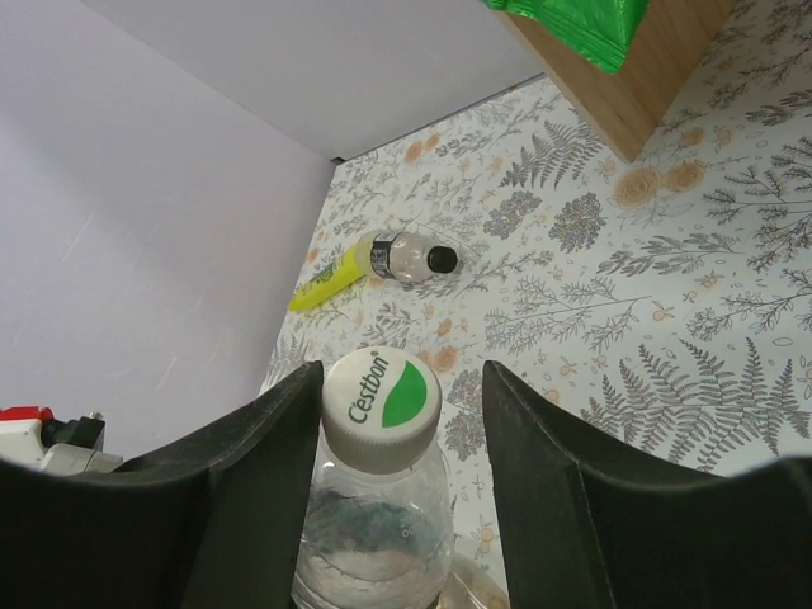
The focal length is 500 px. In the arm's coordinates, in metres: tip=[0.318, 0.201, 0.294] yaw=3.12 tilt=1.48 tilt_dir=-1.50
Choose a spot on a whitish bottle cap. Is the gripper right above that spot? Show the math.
Whitish bottle cap: at (382, 396)
Where the gripper would land: (401, 374)
Gap right in the image ≈ 0.008 m (measured in the arm's xy plane; from this camera angle, the point appears left of the landing spot)
Gap up in the image ≈ -0.013 m
Image right, in the arm's axes = (cos(yaw), sin(yaw)) = (cos(3.12), sin(3.12)) = (-1.000, 0.022)
Image up, in the arm's axes = (-sin(yaw), cos(yaw)) = (-0.022, -1.000)
Move = gap right × image right + gap up × image up = 0.008 × (-1.000, 0.022) + (-0.013) × (-0.022, -1.000) = (-0.008, 0.013) m
New position = tip + move = (0.318, 0.201) + (-0.008, 0.013) = (0.310, 0.214) m
Length of the move = √((-0.008)² + 0.013²) = 0.015 m
Lined up (within 0.02 m)? 0.015 < 0.02, so yes
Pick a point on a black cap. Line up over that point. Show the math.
Black cap: at (440, 256)
Where the gripper would land: (401, 374)
Gap right in the image ≈ -0.188 m (measured in the arm's xy plane; from this camera angle, the point appears right of the landing spot)
Gap up in the image ≈ 0.285 m
Image right, in the arm's axes = (cos(yaw), sin(yaw)) = (cos(3.12), sin(3.12)) = (-1.000, 0.022)
Image up, in the arm's axes = (-sin(yaw), cos(yaw)) = (-0.022, -1.000)
Move = gap right × image right + gap up × image up = -0.188 × (-1.000, 0.022) + 0.285 × (-0.022, -1.000) = (0.182, -0.289) m
New position = tip + move = (0.318, 0.201) + (0.182, -0.289) = (0.500, -0.088) m
Length of the move = √(0.182² + (-0.289)²) = 0.342 m
Already lined up (within 0.02 m)? 0.342 ≥ 0.02, so no
